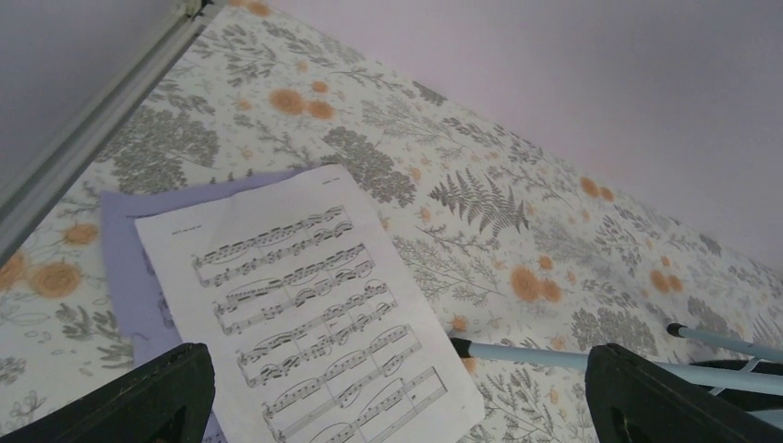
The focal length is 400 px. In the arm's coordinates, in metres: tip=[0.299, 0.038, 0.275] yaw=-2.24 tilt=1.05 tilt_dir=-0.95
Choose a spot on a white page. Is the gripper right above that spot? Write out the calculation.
White page: pixel (341, 369)
Spot straight below the gripper: (252, 434)
Error right in the picture ≈ 0.067 m
Error up in the picture ≈ 0.053 m
Picture right, in the arm's axes = (cos(yaw), sin(yaw)) = (cos(-2.24), sin(-2.24)) = (-0.620, -0.784)
Picture up, in the arm's axes = (-sin(yaw), cos(yaw)) = (0.784, -0.620)
Move = error right · picture right + error up · picture up = 0.067 · (-0.620, -0.784) + 0.053 · (0.784, -0.620) = (0.000, -0.085) m
Target = tip + move = (0.299, 0.038) + (0.000, -0.085) = (0.299, -0.047) m
Length of the move = √(0.000² + (-0.085)²) = 0.085 m
Lined up (within 0.02 m)? 0.085 ≥ 0.02, so no
